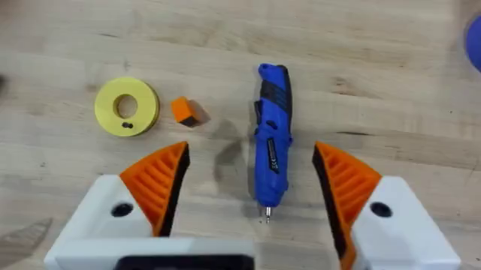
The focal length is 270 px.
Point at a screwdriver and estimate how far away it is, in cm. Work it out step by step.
Pixel: (271, 131)
Edge pixels: (273, 64), (273, 207)
Apparent size = 207 − 64 = 143 px
True size ≈ 20.2 cm
Distance from the camera = focal length × true size / apparent size = 270 × 20.2 / 143 = 38.1 cm
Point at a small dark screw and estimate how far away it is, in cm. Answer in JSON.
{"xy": [128, 125], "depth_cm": 39.7}
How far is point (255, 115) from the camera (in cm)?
42.5
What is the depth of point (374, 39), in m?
0.436
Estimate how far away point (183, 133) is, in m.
0.420
